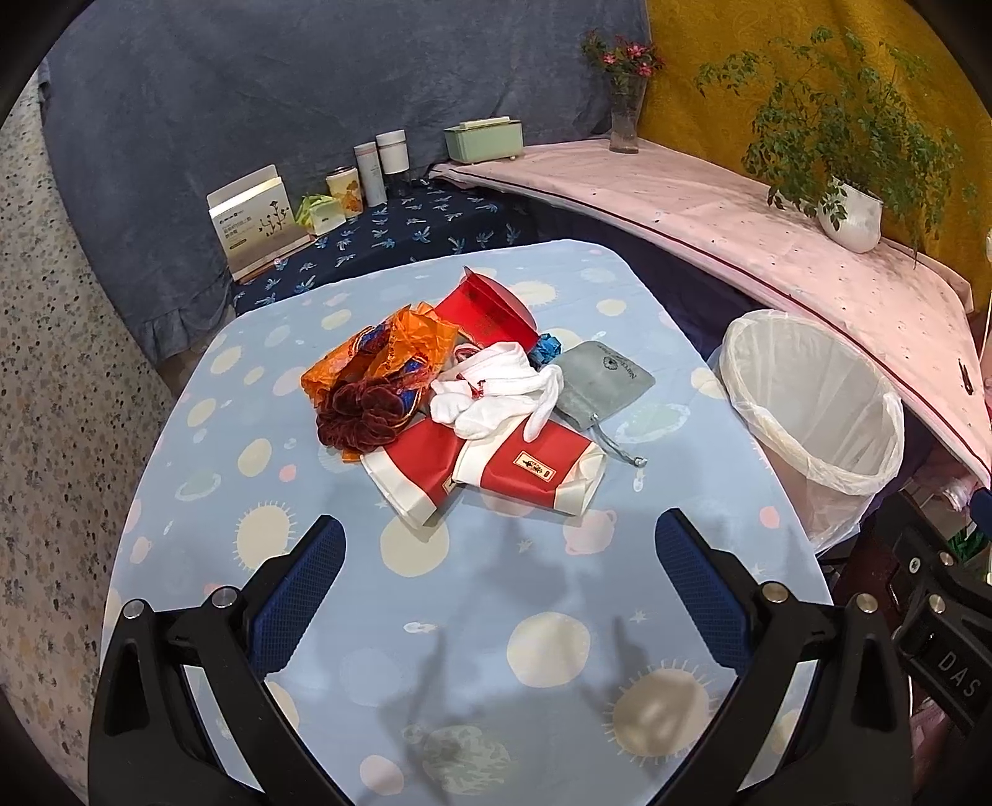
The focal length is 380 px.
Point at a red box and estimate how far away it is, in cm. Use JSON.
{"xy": [490, 304], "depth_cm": 33.8}
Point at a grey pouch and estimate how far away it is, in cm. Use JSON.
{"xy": [602, 385], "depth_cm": 32.7}
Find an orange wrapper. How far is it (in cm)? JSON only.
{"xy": [385, 360], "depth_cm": 33.2}
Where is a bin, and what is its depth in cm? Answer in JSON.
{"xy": [813, 416], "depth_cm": 40.3}
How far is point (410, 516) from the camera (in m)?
0.23
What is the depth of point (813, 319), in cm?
36.0
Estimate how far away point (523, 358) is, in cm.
32.3
